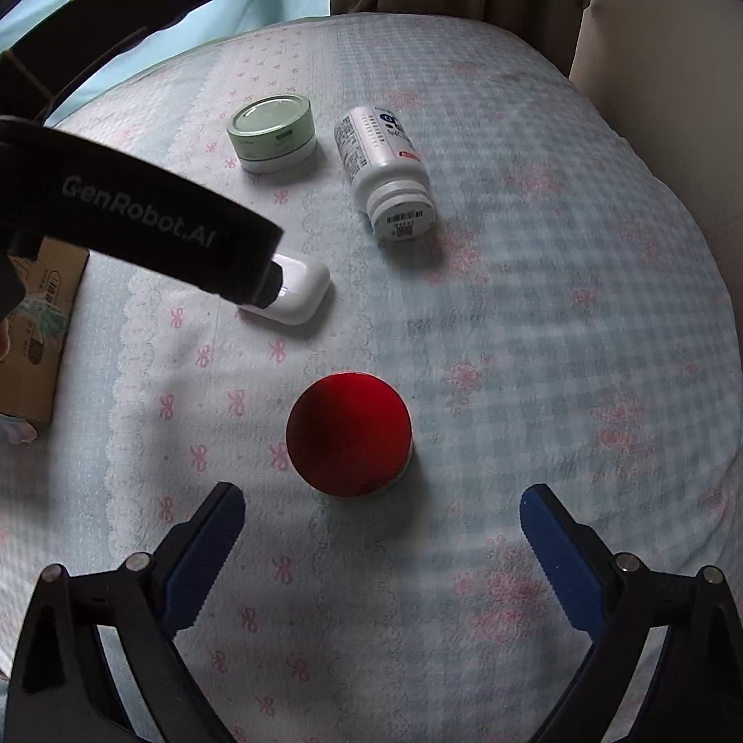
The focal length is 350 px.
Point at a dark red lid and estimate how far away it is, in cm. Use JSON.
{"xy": [348, 427], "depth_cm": 13.9}
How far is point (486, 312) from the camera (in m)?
0.19
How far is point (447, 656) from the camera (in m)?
0.14
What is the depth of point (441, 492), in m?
0.17
